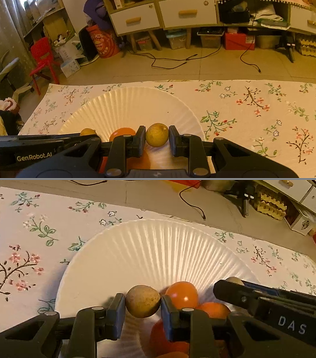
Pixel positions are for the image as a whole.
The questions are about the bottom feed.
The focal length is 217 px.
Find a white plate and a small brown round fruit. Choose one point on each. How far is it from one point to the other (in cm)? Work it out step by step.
White plate: pixel (119, 254), depth ≈ 18.6 cm
Small brown round fruit: pixel (143, 300), depth ≈ 14.4 cm
Gap across the image ≈ 3.7 cm
Depth gap = 18.6 − 14.4 = 4.2 cm
Distance = √(gap across the image² + depth gap²) = √(3.7² + 4.2²) = 5.6 cm
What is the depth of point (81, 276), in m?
0.152
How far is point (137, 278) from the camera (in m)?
0.192
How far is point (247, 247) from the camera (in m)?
0.314
